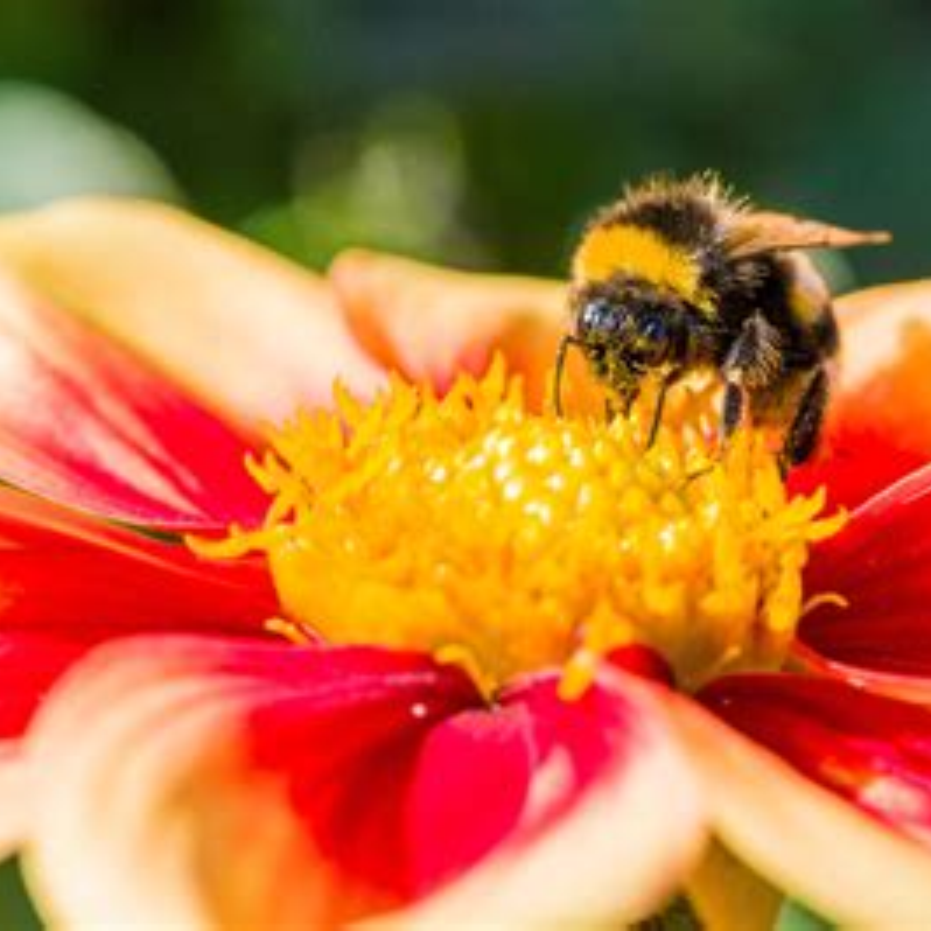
Q: What size is the flower disc floret along its longest edge? Report lengths in meters. Roughly is fine.
A: 0.02 metres end to end.
Q: Depth to the flower disc floret, please. Report lengths in meters. Roughly is fine.
A: I'd estimate 0.17 metres.
Q: From this vantage point, how far off is the bumblebee? Report lengths in meters. Roughly is fine.
A: Roughly 0.18 metres.
